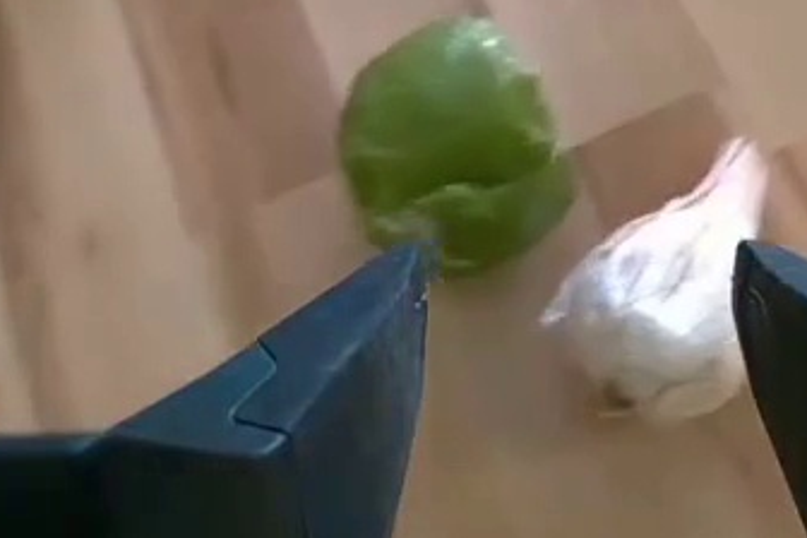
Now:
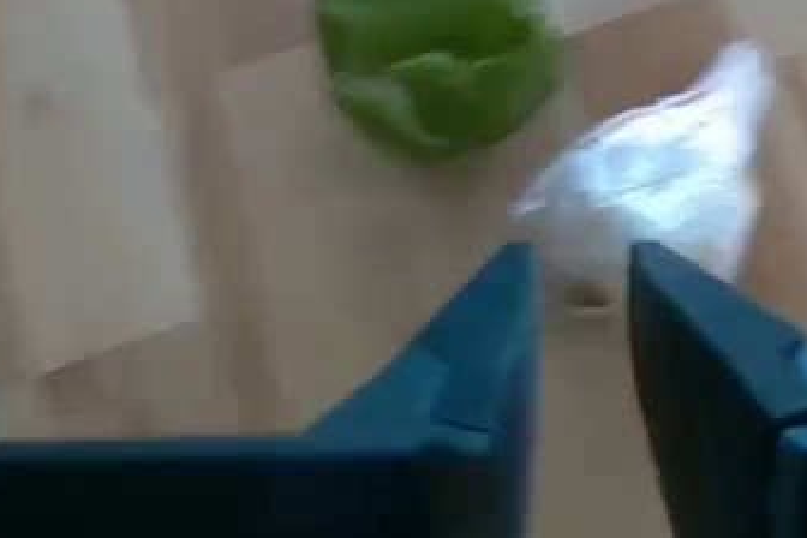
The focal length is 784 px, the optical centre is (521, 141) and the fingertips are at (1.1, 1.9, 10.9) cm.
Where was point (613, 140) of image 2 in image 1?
[625, 249]
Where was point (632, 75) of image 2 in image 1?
[637, 181]
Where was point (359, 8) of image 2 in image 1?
[383, 149]
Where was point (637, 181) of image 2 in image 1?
[650, 288]
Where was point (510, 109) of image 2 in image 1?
[527, 227]
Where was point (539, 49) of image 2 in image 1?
[550, 170]
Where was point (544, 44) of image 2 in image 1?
[554, 165]
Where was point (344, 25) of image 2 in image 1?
[371, 165]
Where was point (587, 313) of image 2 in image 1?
[615, 415]
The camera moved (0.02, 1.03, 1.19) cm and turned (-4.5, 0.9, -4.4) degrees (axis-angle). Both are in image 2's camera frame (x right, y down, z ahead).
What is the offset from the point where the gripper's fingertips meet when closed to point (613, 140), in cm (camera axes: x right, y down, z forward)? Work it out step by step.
Same point in image 1: (625, 249)
Lens distortion: small
Corrected for the turn = (625, 249) rotated by (4.5, -0.9, 4.4) degrees = (606, 194)
Parallax in y = 194 − 140 = 54 px
Pixels from centre = 194 − 141 = 53 px
Depth = (focal length × move down − pixels from centre × move ahead) ÷ parallax = (784 × 1.03 − 53 × 1.19) ÷ 54 = (807.52 − 63.07) ÷ 54 = 744.45 ÷ 54 = 13.8 cm
Right of the camera = (x − centre x) × depth ÷ focal length = (613 − 521) × 13.8 ÷ 784 = 1.6 cm
Down from the camera = (y − centre y) × depth ÷ focal length = (140 − 141) × 13.8 ÷ 784 = 0.0 cm
Offset = (right, down, depth) − fingertips = (1.6, 0.0, 13.8) − (1.1, 1.9, 10.9) = (0.5, -1.9, 2.9) cm
Would closing now pinch that exact spot? no
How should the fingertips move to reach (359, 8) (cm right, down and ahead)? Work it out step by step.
Same point in image 1: (383, 149)
Lens distortion: small
Corrected for the turn = (383, 149) rotated by (4.5, -0.9, 4.4) degrees = (372, 76)
Parallax in y = 76 − 8 = 68 px
Pixels from centre = 76 − 141 = -65 px
Depth = (focal length × move down − pixels from centre × move ahead) ÷ parallax = (784 × 1.03 − (-65) × 1.19) ÷ 68 = (807.52 − (-77.35)) ÷ 68 = 884.87 ÷ 68 = 13.0 cm
Right of the camera = (x − centre x) × depth ÷ focal length = (359 − 521) × 13.0 ÷ 784 = -2.7 cm
Down from the camera = (y − centre y) × depth ÷ focal length = (8 − 141) × 13.0 ÷ 784 = -2.2 cm
Offset = (right, down, depth) − fingertips = (-2.7, -2.2, 13.0) − (1.1, 1.9, 10.9) = (-3.8, -4.1, 2.1) cm
Would closing now pinch that exact spot? no
